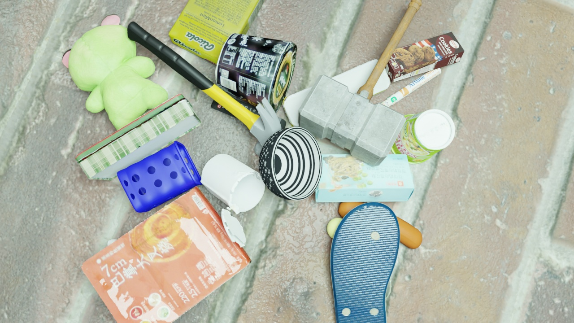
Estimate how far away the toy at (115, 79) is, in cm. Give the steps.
Edge pixels: (82, 35), (143, 114)
Actual size ≈ 17.8 cm
Size in pixels = √((143 − 82)² + (114 − 35)²) = 100 px
Focal length ≈ 410 px
Depth = focal length × actual size ÷ size in pixels = 410 × 17.8 ÷ 100 = 73.0 cm
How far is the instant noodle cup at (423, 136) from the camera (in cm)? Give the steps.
Edge pixels: (396, 137), (454, 137)
Actual size ≈ 10.4 cm
Size in pixels = 454 − 396 = 58 px
Depth = focal length × actual size ÷ size in pixels = 410 × 10.4 ÷ 58 = 73.5 cm
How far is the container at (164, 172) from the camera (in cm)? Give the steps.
Edge pixels: (126, 194), (192, 160)
Actual size ≈ 13.2 cm
Size in pixels = √((192 − 126)² + (194 − 160)²) = 74 px
Depth = focal length × actual size ÷ size in pixels = 410 × 13.2 ÷ 74 = 73.1 cm
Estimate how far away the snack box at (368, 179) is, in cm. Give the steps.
Edge pixels: (319, 180), (413, 180)
Actual size ≈ 17.1 cm
Size in pixels = 413 − 319 = 94 px
Depth = focal length × actual size ÷ size in pixels = 410 × 17.1 ÷ 94 = 74.6 cm
